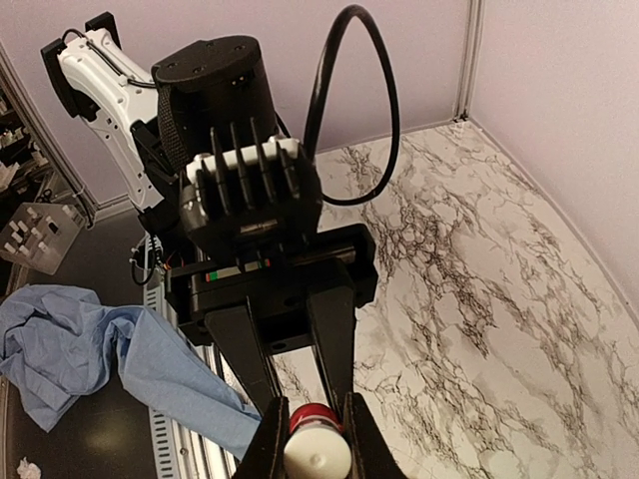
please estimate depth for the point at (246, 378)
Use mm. Looks like 127 millimeters.
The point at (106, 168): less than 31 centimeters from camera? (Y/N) N
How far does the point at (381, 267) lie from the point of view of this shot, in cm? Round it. 57 centimeters, roughly.
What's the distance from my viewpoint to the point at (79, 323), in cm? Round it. 50 centimeters or so.
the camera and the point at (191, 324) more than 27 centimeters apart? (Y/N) N
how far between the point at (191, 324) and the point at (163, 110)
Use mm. Just about 103 millimeters.
